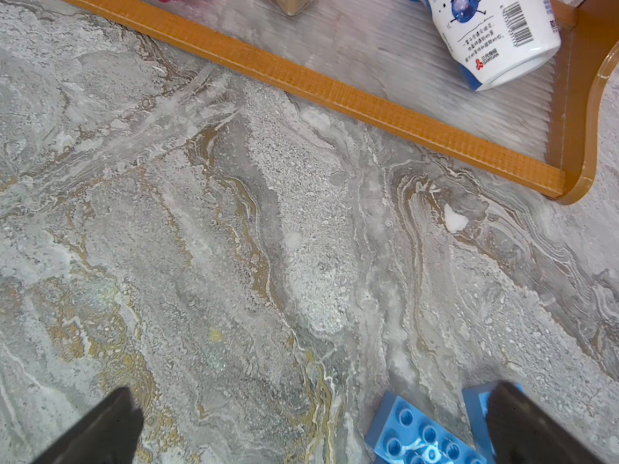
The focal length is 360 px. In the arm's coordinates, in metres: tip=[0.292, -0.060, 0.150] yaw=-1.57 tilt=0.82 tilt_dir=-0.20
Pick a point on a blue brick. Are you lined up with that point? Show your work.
Blue brick: pixel (406, 437)
Spot straight below the gripper: (267, 360)
Error right in the picture ≈ 0.079 m
Error up in the picture ≈ -0.039 m
Picture right, in the arm's axes = (cos(yaw), sin(yaw)) = (cos(-1.57), sin(-1.57)) = (0.001, -1.000)
Picture up, in the arm's axes = (-sin(yaw), cos(yaw)) = (1.000, 0.001)
Move = error right × picture right + error up × picture up = 0.079 × (0.001, -1.000) + (-0.039) × (1.000, 0.001) = (-0.039, -0.079) m
Target = tip + move = (0.292, -0.060) + (-0.039, -0.079) = (0.253, -0.139) m
Distance to move = √((-0.039)² + (-0.079)²) = 0.088 m
Lined up (within 0.02 m)? 0.088 ≥ 0.02, so no
